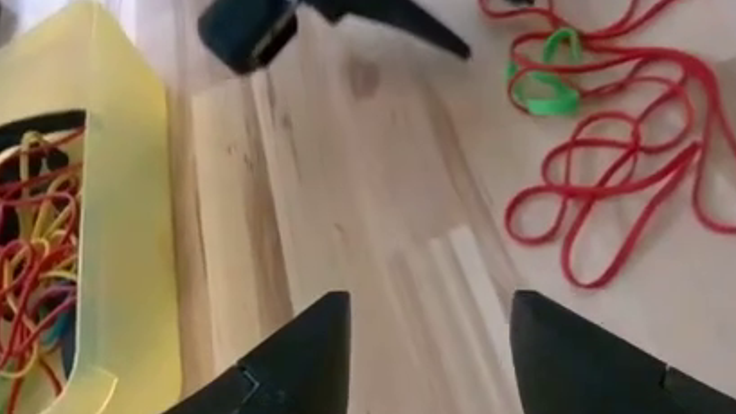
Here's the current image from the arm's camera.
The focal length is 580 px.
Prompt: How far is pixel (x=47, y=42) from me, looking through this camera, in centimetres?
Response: 35.8

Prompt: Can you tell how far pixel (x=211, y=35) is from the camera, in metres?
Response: 0.242

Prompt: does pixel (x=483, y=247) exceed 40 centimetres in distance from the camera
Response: No.

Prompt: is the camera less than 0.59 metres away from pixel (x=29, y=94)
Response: Yes.

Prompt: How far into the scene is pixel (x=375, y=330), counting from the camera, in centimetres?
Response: 23.4

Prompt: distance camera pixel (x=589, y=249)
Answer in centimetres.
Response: 21.1

